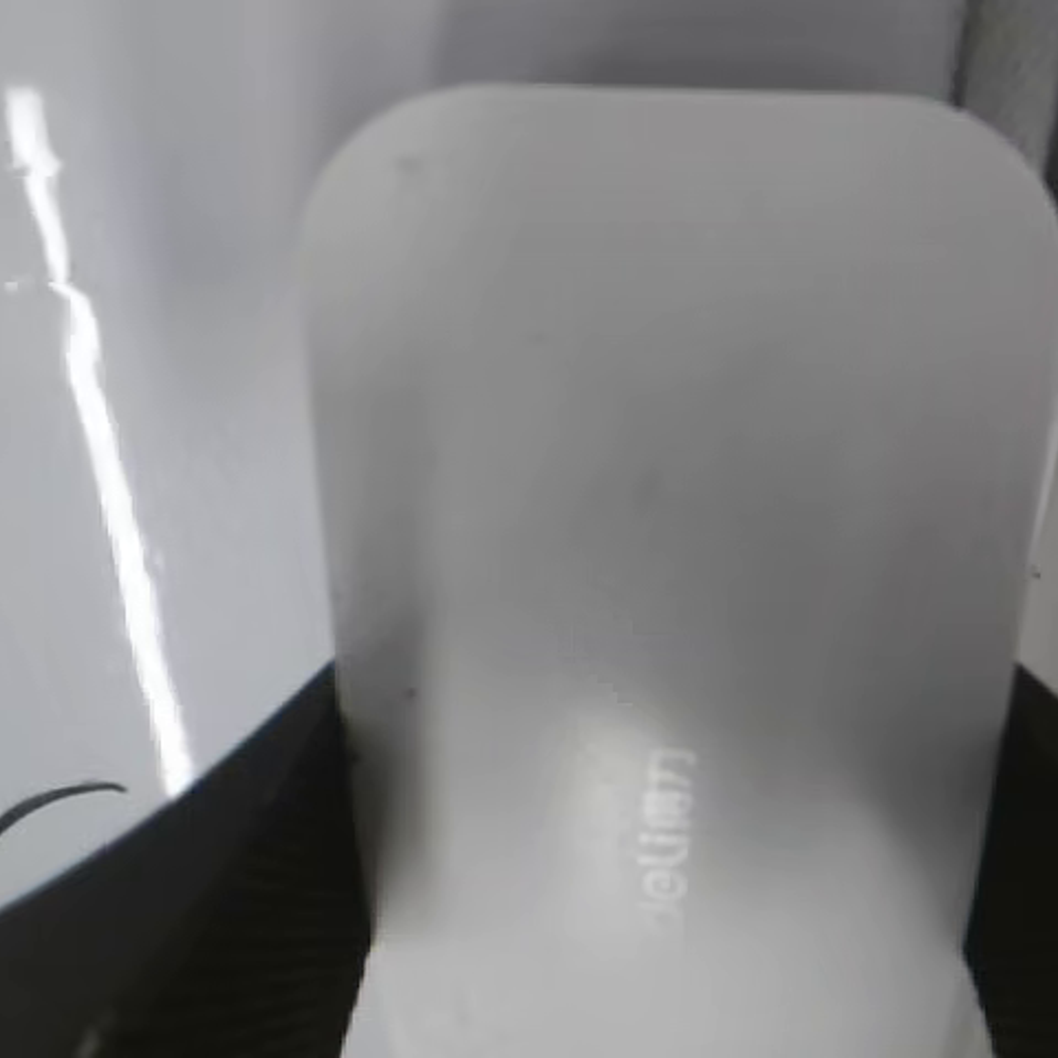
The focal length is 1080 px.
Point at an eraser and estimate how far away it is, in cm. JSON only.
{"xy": [671, 439], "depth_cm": 9.1}
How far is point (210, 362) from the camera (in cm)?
13.2
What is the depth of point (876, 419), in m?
0.090
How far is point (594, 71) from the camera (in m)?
0.117
